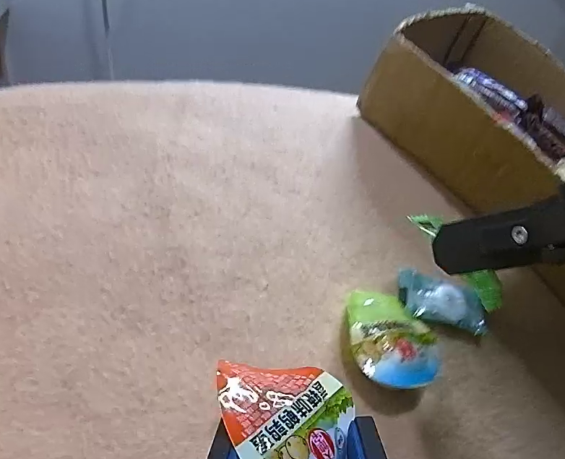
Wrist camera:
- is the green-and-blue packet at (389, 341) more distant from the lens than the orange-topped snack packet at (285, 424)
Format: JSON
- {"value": true}
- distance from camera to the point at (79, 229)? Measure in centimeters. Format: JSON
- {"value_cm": 17.5}
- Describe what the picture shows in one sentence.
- Several small, colourful wrapped snacks lie on a tan surface near an open cardboard box holding more wrapped items, with dark gripper parts at the edges of the view.
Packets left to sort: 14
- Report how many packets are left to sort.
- 14 packets
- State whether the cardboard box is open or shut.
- Open
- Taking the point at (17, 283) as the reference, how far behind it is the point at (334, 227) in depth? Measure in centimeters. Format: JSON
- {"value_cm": 5.3}
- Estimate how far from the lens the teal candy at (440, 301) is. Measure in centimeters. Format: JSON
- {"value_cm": 19.2}
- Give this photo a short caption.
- Snack packets beside a cardboard box
